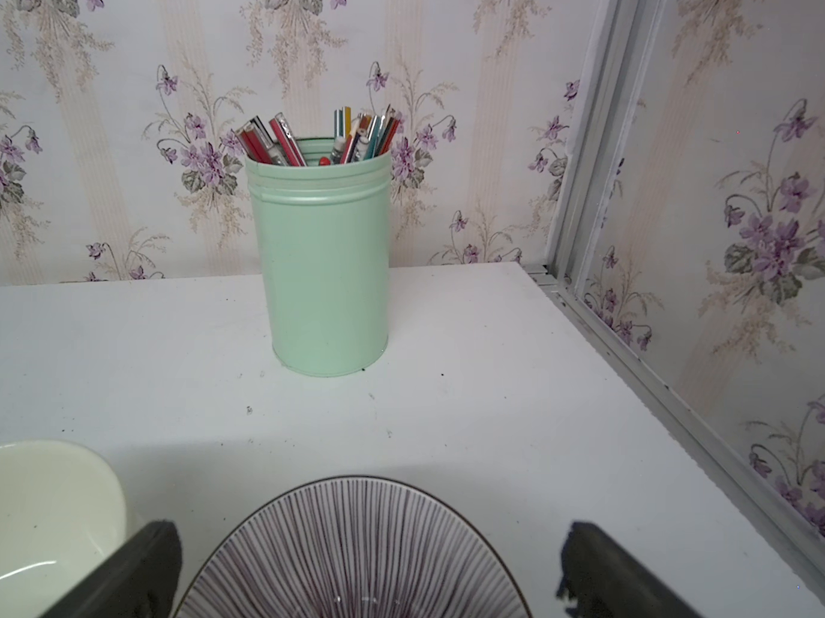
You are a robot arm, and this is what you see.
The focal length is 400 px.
How far ahead along the tool axis is the purple bowl seen at x=356, y=591 from the TCP? Roughly is fine. Use a full sentence.
=> To be level with the purple bowl seen at x=356, y=591, the gripper must still advance 0.04 metres.
Give the up/down error between the gripper's forward axis and the purple bowl seen at x=356, y=591, measured in the wrist camera view. Roughly is fine. Use a full sentence.
=> In the wrist camera image, the vertical offset of the purple bowl seen at x=356, y=591 from the gripper's pointing line is 0.08 metres down.
